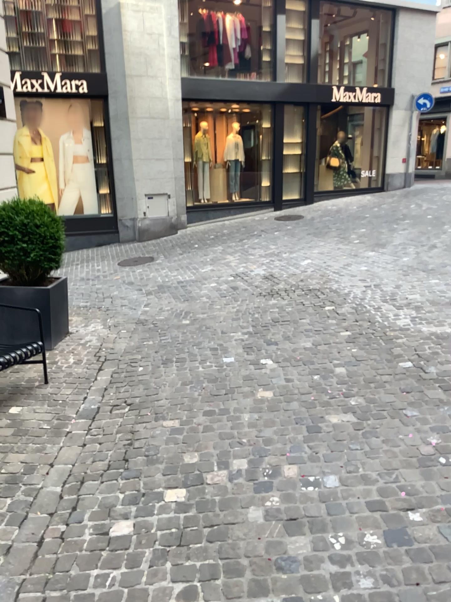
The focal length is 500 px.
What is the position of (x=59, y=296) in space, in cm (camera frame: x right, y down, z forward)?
(-159, 2, 477)

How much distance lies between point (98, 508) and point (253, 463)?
810mm

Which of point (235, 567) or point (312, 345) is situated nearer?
point (235, 567)

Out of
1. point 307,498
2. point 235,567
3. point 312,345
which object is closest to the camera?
point 235,567

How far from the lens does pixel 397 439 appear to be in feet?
9.03

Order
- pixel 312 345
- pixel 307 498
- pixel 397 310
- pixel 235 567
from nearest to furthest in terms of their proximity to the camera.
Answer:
pixel 235 567 → pixel 307 498 → pixel 312 345 → pixel 397 310

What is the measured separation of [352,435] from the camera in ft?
9.30

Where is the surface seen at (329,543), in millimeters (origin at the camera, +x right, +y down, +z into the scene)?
(428, 1020, 2041)

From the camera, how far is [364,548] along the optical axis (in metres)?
2.00

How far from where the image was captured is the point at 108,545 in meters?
2.14

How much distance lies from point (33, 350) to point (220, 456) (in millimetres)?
2492

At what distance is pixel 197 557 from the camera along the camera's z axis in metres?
2.03

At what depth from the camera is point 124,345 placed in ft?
15.1

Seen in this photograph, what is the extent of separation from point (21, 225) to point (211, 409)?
8.35ft

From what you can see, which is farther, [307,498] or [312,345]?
[312,345]

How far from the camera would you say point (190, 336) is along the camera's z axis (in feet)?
15.5

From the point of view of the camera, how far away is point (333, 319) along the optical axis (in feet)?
15.9

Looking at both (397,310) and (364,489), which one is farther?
(397,310)

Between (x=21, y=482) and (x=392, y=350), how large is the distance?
284cm

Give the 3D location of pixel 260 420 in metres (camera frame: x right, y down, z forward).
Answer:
(0.22, 0.79, 3.09)

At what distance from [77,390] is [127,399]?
0.45m

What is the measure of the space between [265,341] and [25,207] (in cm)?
258

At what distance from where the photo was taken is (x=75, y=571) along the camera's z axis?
2.01 meters
